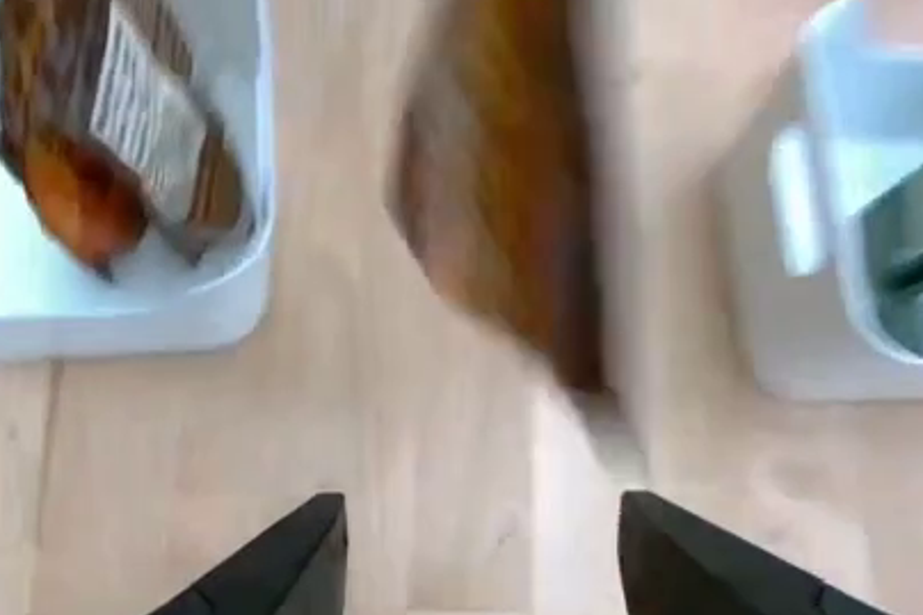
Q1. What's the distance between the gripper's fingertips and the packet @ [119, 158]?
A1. 15.8cm

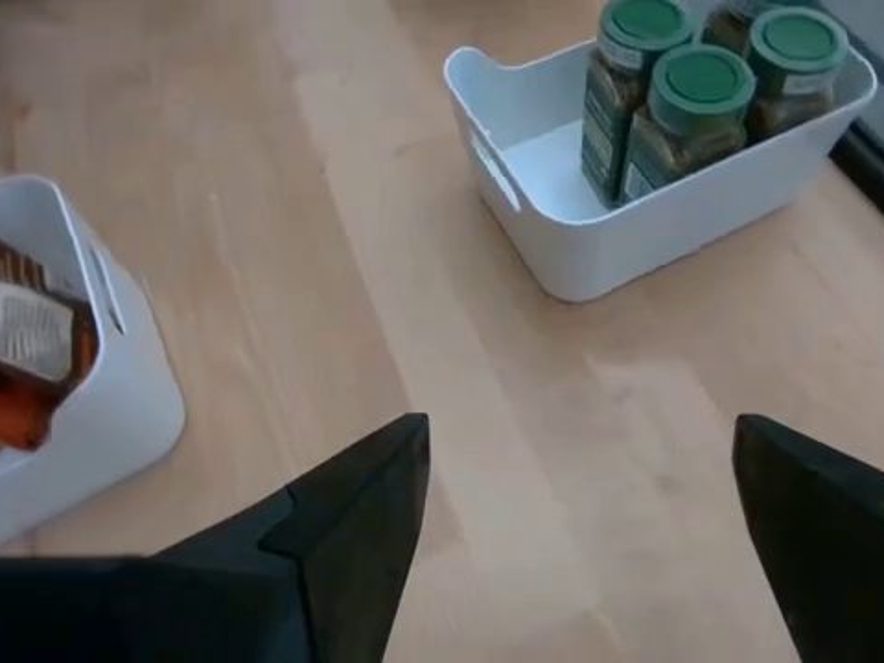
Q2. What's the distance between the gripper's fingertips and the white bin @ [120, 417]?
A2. 23.9cm

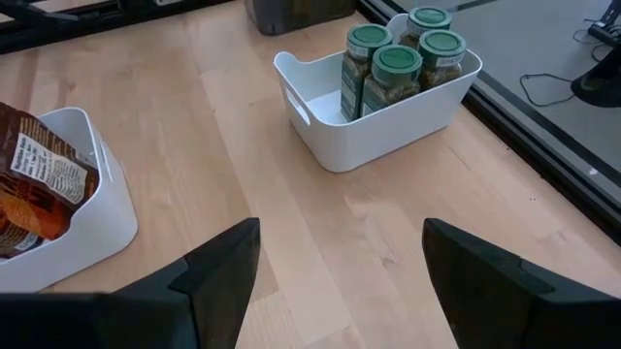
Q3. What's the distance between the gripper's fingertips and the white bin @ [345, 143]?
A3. 20.0cm

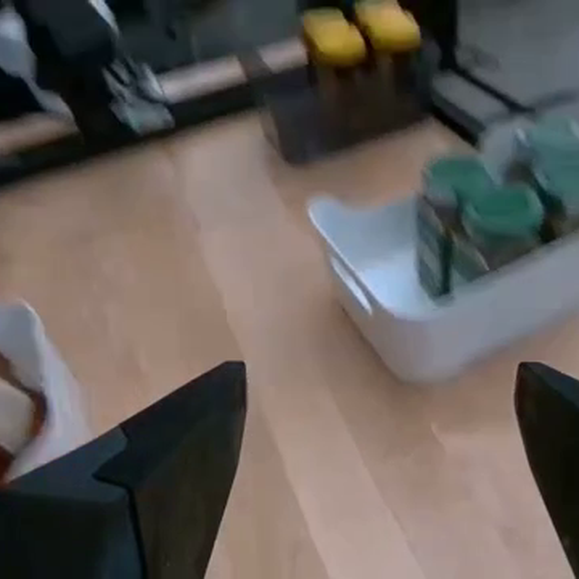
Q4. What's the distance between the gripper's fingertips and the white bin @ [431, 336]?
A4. 20.6cm

